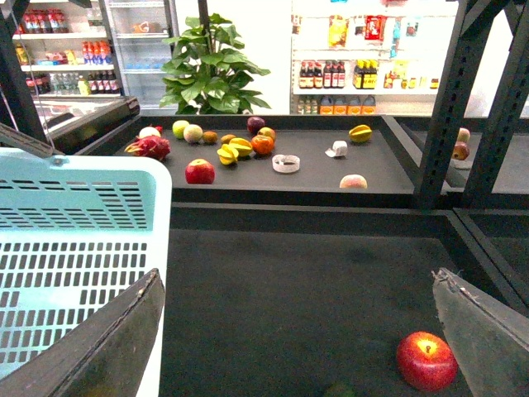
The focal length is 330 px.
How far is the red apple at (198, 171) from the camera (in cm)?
103.6
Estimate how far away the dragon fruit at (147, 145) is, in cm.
115.9
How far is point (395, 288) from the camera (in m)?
0.667
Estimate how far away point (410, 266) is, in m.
0.718
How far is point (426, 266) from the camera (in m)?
0.717
